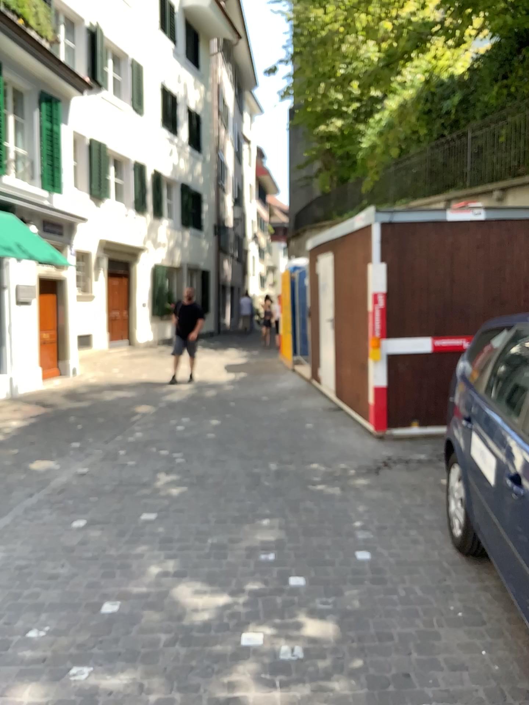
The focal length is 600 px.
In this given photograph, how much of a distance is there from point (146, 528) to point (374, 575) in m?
1.61

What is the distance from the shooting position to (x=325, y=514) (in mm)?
4258

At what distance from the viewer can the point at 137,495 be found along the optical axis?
15.5 ft

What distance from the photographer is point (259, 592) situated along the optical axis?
320cm

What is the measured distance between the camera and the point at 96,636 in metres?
2.84

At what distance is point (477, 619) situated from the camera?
2861mm

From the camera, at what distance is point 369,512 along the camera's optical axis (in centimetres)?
427

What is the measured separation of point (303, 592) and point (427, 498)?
1.64 m

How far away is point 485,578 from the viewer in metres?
3.24

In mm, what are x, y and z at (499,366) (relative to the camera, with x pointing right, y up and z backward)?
(1230, -84, -3152)

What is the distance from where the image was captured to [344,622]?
288cm

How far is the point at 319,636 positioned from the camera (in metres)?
2.77

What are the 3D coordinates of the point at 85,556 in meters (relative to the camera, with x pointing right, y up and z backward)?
(-1.12, -1.28, -3.70)

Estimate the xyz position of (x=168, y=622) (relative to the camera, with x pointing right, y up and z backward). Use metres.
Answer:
(-0.48, -1.34, -2.93)
